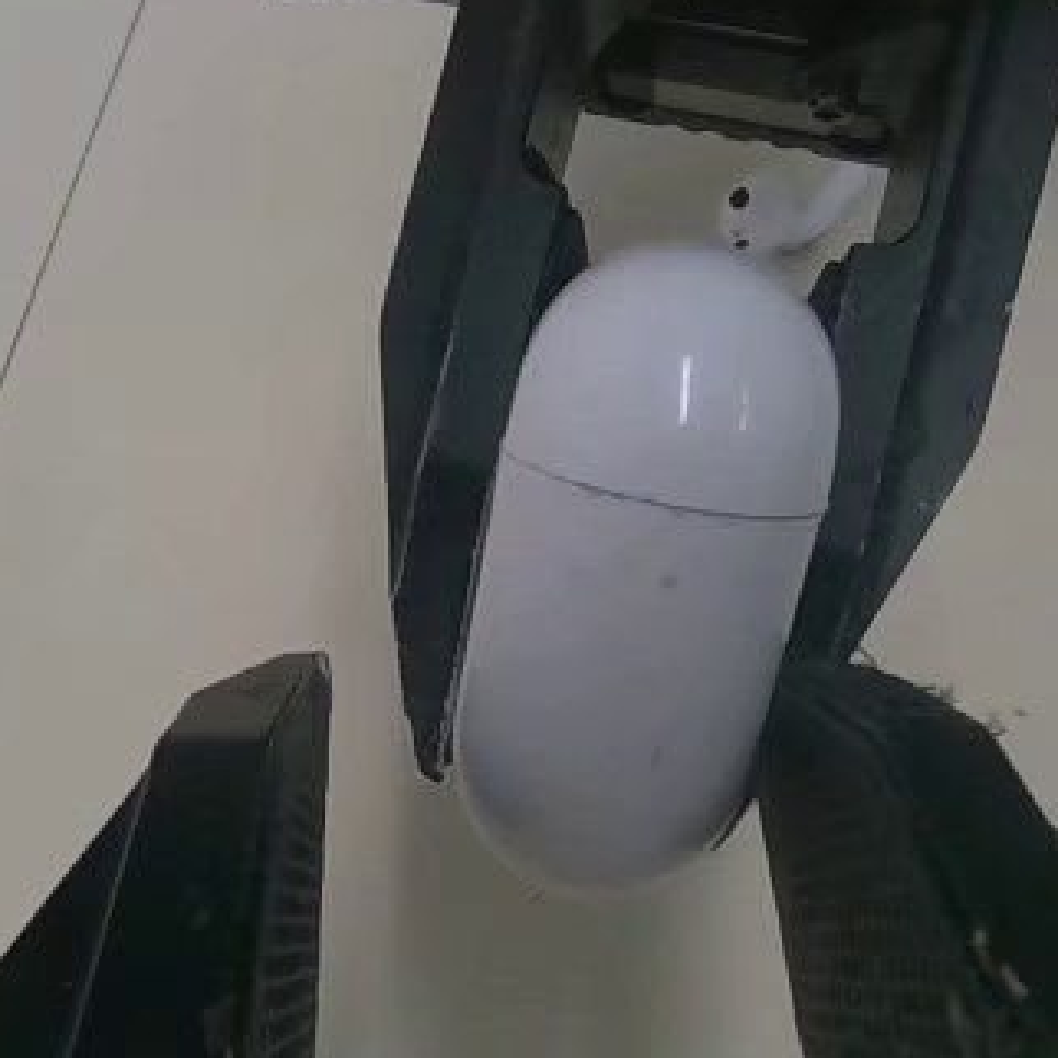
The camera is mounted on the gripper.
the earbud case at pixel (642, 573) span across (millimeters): 21
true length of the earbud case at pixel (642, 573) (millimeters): 43
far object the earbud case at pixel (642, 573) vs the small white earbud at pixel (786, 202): small white earbud
